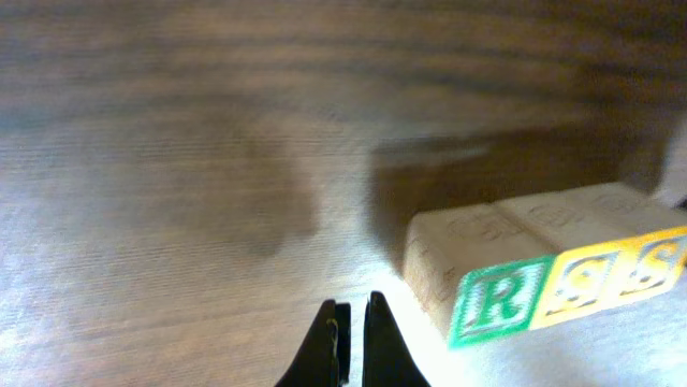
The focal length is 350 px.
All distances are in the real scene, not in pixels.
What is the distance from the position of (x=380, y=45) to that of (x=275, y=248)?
0.212ft

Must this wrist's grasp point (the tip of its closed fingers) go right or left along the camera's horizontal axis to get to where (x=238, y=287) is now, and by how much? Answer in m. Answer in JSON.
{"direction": "left", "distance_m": 0.032}

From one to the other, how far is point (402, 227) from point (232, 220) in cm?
5.4

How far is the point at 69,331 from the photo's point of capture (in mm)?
99

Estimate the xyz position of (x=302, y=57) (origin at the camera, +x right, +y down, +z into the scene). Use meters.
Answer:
(-0.010, -0.033, 0.084)

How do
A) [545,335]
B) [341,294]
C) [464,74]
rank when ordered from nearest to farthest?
[464,74] < [341,294] < [545,335]

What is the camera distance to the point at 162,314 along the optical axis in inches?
4.14

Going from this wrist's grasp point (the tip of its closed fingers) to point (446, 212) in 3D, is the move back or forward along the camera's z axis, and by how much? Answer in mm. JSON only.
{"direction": "forward", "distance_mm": 22}

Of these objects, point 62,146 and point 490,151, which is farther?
point 490,151

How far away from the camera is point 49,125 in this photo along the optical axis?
0.248ft

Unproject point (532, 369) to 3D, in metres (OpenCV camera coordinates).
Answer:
(0.103, 0.095, 0.188)

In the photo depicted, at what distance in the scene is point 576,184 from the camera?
131mm

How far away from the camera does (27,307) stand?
0.092 metres

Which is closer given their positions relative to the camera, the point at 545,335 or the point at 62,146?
the point at 62,146

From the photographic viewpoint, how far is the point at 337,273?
11.8 centimetres

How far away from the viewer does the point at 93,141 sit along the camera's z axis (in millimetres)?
79

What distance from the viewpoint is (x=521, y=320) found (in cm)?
10.5

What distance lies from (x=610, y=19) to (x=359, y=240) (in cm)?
10.2

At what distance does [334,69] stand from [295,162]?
26 millimetres

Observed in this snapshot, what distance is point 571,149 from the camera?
12.3cm

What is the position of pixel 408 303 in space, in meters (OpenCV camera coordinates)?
(0.025, 0.042, 0.134)

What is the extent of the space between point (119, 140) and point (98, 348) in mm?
67

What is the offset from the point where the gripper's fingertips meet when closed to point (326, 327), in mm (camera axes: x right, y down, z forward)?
(-3, -5, -20)

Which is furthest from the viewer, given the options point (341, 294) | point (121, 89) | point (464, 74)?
point (341, 294)

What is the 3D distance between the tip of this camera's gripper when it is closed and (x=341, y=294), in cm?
2.7

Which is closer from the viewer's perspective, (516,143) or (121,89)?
(121,89)
